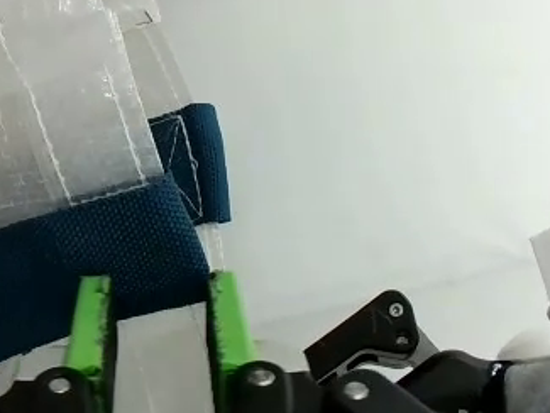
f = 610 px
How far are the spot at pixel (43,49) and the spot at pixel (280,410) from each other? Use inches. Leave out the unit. 3.7
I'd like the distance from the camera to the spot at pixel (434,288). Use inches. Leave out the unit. 51.7
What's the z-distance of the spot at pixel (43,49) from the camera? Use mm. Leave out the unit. 131
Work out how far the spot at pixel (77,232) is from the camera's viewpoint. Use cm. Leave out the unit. 13.7
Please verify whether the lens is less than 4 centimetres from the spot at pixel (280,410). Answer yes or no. no
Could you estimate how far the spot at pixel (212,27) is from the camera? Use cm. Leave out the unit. 114.3
